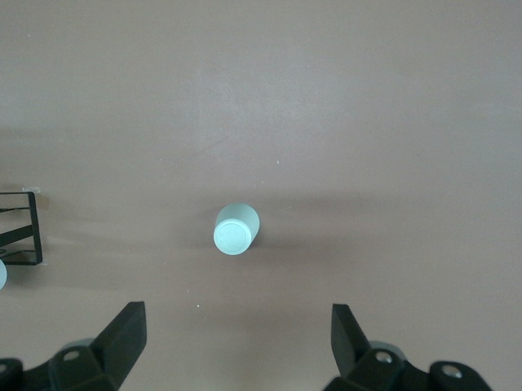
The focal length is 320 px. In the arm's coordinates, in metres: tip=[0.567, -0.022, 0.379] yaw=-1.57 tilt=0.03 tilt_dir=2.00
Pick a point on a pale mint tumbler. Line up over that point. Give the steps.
Pale mint tumbler: at (236, 230)
Spot straight below the gripper: (261, 202)
Gap right in the image ≈ -0.034 m
Gap up in the image ≈ -0.028 m
Image right, in the arm's axes = (cos(yaw), sin(yaw)) = (cos(-1.57), sin(-1.57)) = (0.001, -1.000)
Image up, in the arm's axes = (-sin(yaw), cos(yaw)) = (1.000, 0.001)
Move = gap right × image right + gap up × image up = -0.034 × (0.001, -1.000) + (-0.028) × (1.000, 0.001) = (-0.028, 0.034) m
Target = tip + move = (0.567, -0.022) + (-0.028, 0.034) = (0.539, 0.012) m
Length of the move = √((-0.028)² + 0.034²) = 0.044 m
Lined up before the move (within 0.02 m)? 0.044 ≥ 0.02, so no
